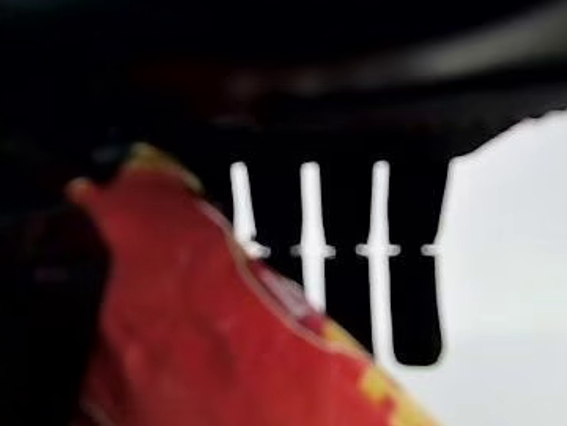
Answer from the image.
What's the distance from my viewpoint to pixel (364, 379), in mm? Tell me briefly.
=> Its depth is about 87mm.
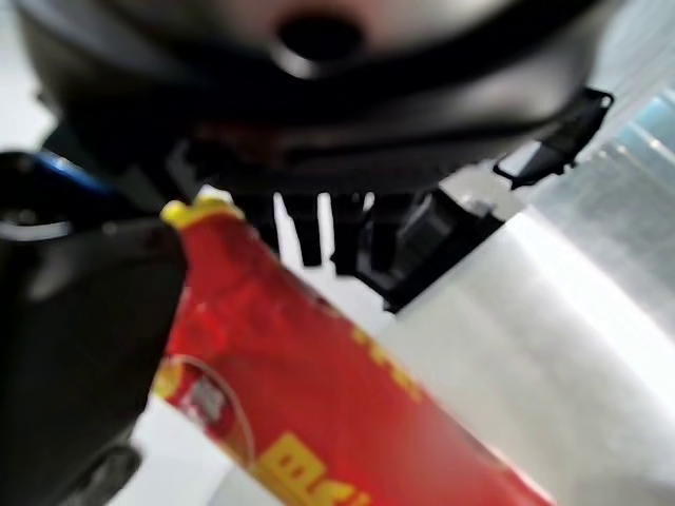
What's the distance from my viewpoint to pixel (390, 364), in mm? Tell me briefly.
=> Its depth is about 116mm.
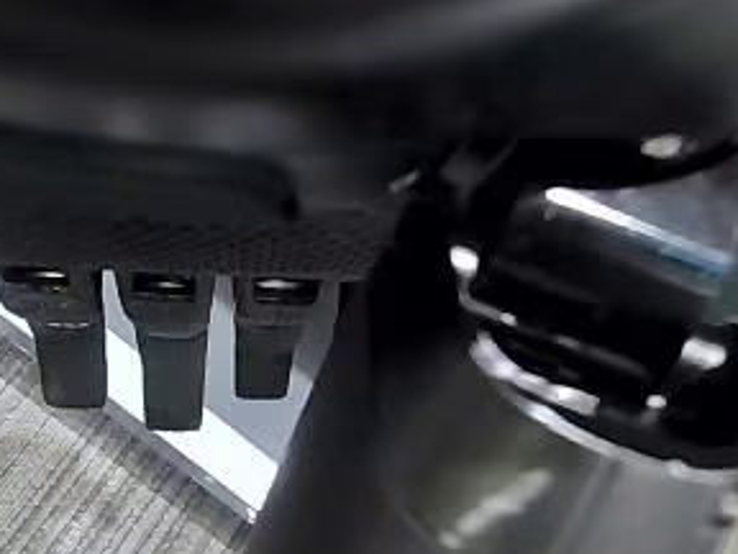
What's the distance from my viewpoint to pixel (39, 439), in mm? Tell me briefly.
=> Its depth is about 588mm.
